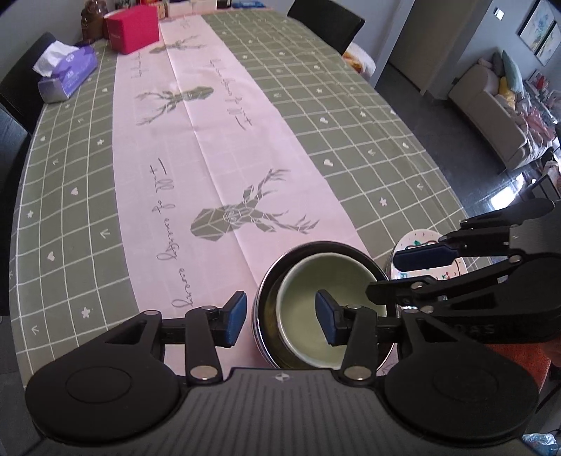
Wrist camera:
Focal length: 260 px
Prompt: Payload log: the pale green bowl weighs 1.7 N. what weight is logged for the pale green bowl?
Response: 1.7 N

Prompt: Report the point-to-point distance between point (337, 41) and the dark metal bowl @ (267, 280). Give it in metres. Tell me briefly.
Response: About 0.757 m, straight-line.

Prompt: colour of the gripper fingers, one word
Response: black

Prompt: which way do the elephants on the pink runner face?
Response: Those aren't elephants on the pink runner, they're deer with antlers.

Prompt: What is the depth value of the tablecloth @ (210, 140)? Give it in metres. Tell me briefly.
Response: I'd say 0.389 m.

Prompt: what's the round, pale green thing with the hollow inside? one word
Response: bowl

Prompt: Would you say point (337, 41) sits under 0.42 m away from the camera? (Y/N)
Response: N

